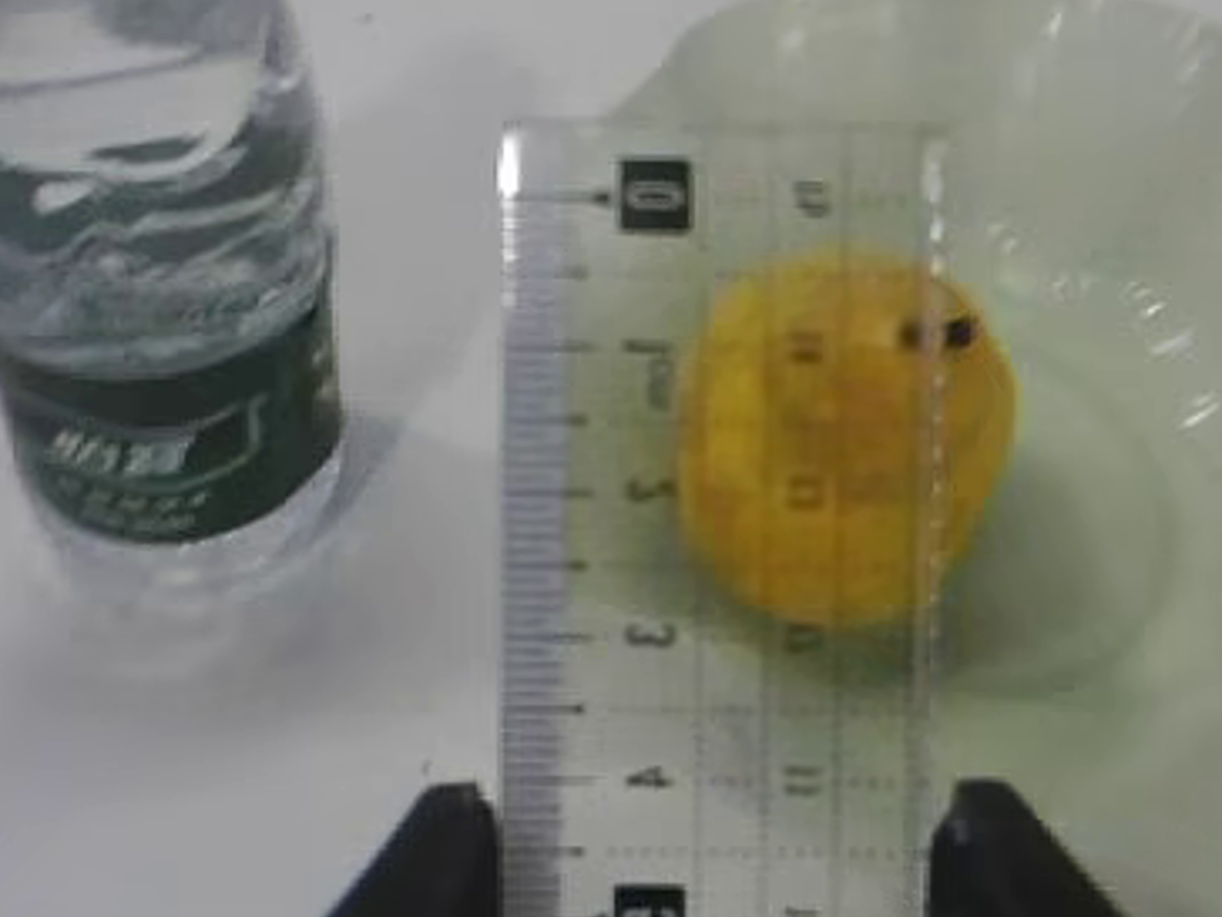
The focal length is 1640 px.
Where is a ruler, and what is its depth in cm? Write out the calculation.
Location: (720, 804)
Opposite edges: (505, 738), (928, 738)
Size in pixels = 928 - 505 = 423 px
True size ≈ 3.2 cm
Depth = focal length * true size / size in pixels = 1640 * 3.2 / 423 = 12.4 cm
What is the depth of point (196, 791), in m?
0.31
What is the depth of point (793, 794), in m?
0.12
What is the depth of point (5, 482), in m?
0.34
